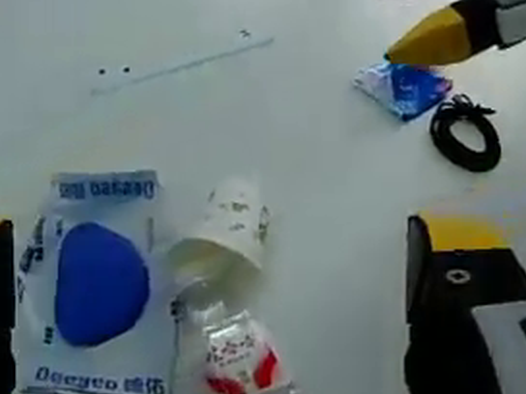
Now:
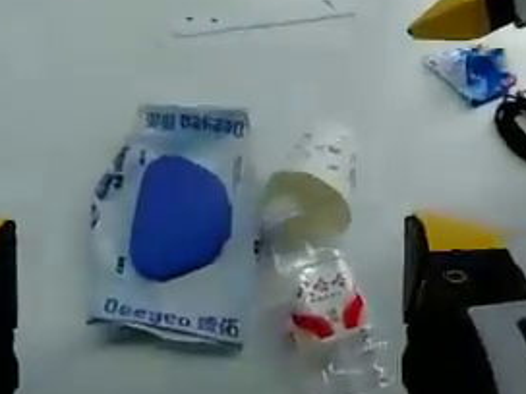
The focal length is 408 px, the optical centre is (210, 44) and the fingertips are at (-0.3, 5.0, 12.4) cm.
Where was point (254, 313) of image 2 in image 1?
[178, 372]
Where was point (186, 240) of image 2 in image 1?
[107, 305]
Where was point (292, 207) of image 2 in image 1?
[198, 272]
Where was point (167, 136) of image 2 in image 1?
[79, 204]
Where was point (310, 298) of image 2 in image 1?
[219, 362]
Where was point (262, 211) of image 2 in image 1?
[174, 274]
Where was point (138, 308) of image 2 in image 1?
[68, 374]
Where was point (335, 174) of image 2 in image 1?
[240, 234]
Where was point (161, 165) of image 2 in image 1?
[77, 233]
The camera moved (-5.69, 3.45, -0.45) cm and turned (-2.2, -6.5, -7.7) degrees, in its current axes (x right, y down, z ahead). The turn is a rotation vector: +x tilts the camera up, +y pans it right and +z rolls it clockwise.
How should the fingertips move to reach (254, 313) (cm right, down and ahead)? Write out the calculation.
In image 1: (178, 372)
Lens distortion: too large to triangulate
Depth by eye ≈ 24.0 cm
Right of the camera ≈ 3.1 cm
Down from the camera ≈ 19.0 cm
Offset = (right, down, depth) - fingertips = (3.1, 19.0, 24.0) - (-0.3, 5.0, 12.4) = (3.4, 14.0, 11.6) cm
Between the fingers? no
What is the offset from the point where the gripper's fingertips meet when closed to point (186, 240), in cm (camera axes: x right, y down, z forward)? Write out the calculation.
In image 1: (107, 305)
Lens distortion: too large to triangulate
Depth by eye ≈ 27.5 cm
Right of the camera ≈ -1.8 cm
Down from the camera ≈ 14.5 cm
Offset = (right, down, depth) - fingertips = (-1.8, 14.5, 27.5) - (-0.3, 5.0, 12.4) = (-1.5, 9.5, 15.1) cm
Between the fingers? no
